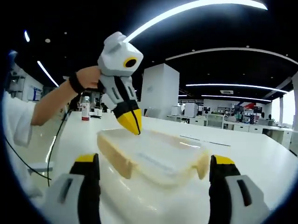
Give the range difference of the spot at (116, 121) relative to the spot at (77, 154). Answer in centimeters.
Answer: roughly 67.7 cm
Quick one: depth of the red-capped bottle @ (86, 109) in centimeters?
Answer: roughly 65.4 cm
Estimate the distance from the camera to the spot at (123, 109). Answer in centimeters.
Answer: roughly 16.9 cm
Which is nearer to us in this shot, the spot at (88, 78) or the spot at (171, 105)?
Answer: the spot at (88, 78)
Guess how far the spot at (220, 131) is from the lens. Answer in centimeters.
Answer: roughly 72.2 cm
Estimate the distance from the camera to the spot at (205, 97). Answer in centimeters.
Answer: roughly 566.0 cm
